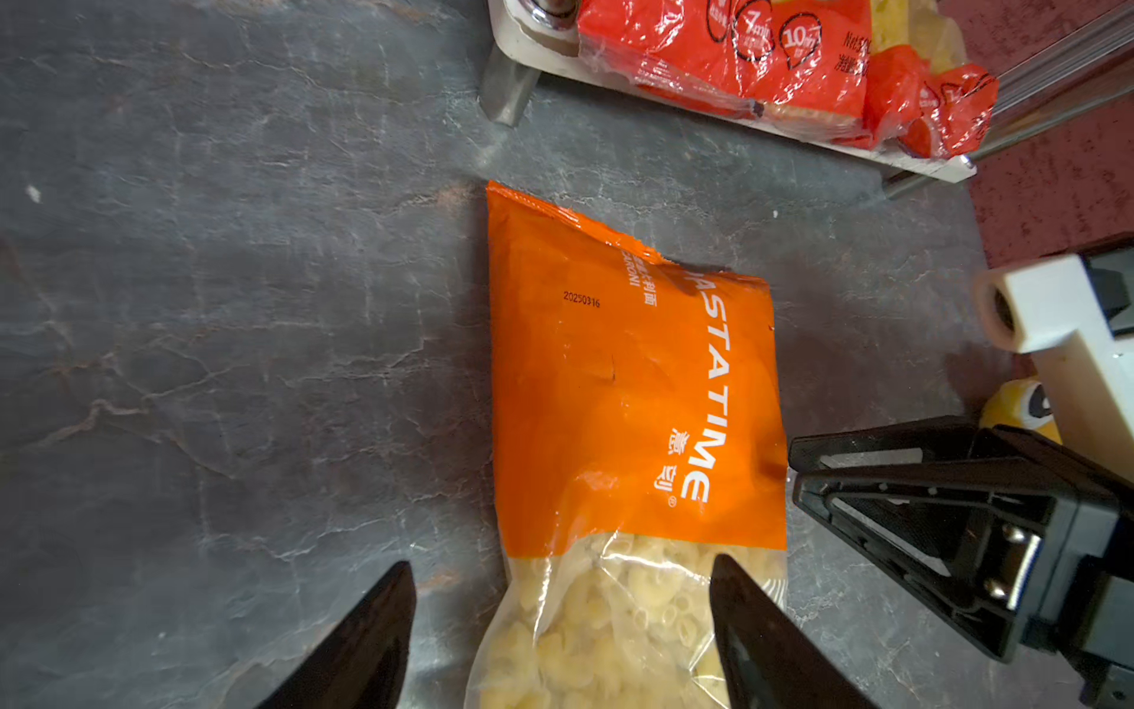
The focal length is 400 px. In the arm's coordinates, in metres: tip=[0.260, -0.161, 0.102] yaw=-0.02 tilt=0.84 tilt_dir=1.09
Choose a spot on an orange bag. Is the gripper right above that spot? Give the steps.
Orange bag: at (639, 464)
Going straight down, the gripper lands at: (463, 529)
Error right in the image ≈ 0.060 m
Error up in the image ≈ 0.025 m
Image right, in the arm's axes = (cos(yaw), sin(yaw)) = (cos(-0.02), sin(-0.02)) = (1.000, -0.020)
Image up, in the arm's axes = (-sin(yaw), cos(yaw)) = (0.020, 1.000)
Move = error right · image right + error up · image up = 0.060 · (1.000, -0.020) + 0.025 · (0.020, 1.000) = (0.060, 0.024) m
New position = tip + move = (0.260, -0.161) + (0.060, 0.024) = (0.320, -0.137) m
Length of the move = √(0.060² + 0.024²) = 0.065 m
Lined up (within 0.02 m)? 0.065 ≥ 0.02, so no
